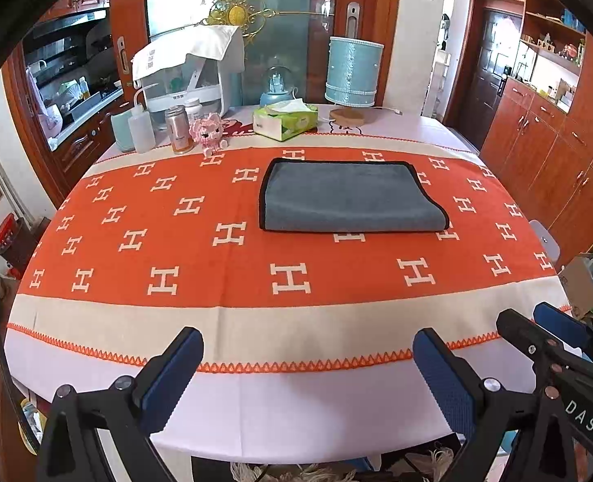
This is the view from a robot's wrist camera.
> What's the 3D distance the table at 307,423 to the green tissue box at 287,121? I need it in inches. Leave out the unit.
21.5
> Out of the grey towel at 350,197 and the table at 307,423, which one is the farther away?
grey towel
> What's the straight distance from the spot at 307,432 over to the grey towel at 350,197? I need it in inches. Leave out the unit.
13.5
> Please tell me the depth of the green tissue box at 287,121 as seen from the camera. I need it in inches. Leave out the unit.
20.3
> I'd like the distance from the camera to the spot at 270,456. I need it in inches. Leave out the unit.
7.0
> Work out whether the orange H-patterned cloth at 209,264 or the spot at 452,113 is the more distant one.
spot at 452,113
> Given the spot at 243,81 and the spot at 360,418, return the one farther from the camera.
spot at 243,81
